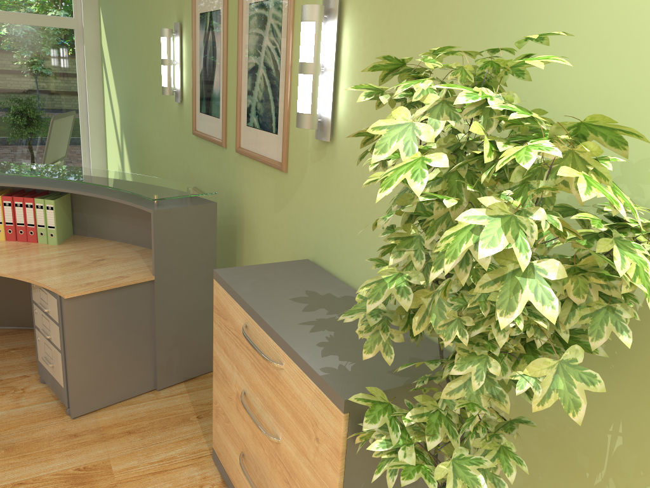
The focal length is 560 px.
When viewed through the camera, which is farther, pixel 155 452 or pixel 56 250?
pixel 56 250

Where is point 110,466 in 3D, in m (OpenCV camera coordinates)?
(-1.00, 1.04, 2.63)

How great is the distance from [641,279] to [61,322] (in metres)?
2.64

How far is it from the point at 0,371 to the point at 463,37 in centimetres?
320

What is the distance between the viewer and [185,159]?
4435 millimetres

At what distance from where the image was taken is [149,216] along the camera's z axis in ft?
11.3

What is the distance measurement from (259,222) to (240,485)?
1413 millimetres

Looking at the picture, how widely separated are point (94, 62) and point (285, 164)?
608cm

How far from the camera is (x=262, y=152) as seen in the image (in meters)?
3.07

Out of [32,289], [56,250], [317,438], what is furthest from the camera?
[56,250]

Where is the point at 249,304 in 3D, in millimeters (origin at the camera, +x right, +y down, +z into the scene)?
(-283, 224, 2102)

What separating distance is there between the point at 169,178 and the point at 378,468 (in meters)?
4.14

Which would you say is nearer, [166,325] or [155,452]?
[155,452]

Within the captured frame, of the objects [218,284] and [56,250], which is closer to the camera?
[218,284]

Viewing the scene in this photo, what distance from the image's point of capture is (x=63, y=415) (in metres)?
2.98

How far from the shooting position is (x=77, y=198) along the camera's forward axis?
361 centimetres

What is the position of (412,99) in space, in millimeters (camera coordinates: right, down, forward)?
(202, -331, 1291)

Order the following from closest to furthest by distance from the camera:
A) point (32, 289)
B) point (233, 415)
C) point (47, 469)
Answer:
1. point (233, 415)
2. point (47, 469)
3. point (32, 289)

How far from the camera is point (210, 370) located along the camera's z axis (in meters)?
3.49

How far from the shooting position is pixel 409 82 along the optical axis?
3.54ft

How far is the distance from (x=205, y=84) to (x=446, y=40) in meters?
2.44

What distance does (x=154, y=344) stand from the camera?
3183 mm

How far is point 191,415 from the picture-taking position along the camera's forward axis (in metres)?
3.05
